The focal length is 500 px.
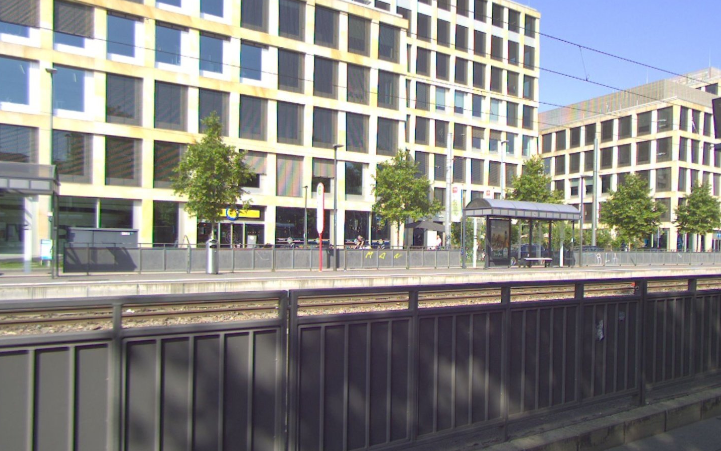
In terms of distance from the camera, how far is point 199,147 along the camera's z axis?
27338 mm

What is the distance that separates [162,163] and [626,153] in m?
59.6

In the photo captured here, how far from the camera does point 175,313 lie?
33.1 feet

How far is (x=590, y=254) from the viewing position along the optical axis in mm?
26144

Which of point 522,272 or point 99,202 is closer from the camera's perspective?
point 522,272

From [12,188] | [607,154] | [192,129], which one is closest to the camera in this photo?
[12,188]

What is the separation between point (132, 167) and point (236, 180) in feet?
23.8

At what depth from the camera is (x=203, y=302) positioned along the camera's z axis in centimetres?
1175

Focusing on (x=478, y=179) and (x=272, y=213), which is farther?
(x=478, y=179)

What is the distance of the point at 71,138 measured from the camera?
31070 millimetres

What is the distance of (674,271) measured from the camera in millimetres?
22441

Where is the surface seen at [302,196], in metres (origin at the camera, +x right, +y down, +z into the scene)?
(-4.33, -2.07, 37.49)

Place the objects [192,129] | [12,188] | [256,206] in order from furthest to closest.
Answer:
1. [256,206]
2. [192,129]
3. [12,188]

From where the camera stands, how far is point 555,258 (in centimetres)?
2399

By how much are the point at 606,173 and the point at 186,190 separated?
60.2 meters

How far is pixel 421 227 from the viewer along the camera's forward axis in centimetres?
4837

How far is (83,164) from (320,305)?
2606 centimetres

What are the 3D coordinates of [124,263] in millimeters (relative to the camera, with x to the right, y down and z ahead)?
(-7265, 1140, 15765)

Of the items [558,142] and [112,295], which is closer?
[112,295]

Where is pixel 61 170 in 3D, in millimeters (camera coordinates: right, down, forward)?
(-17720, -3135, 30748)

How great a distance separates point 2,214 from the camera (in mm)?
14253

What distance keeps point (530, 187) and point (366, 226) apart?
13.5m

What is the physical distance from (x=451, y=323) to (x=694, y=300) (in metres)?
6.17
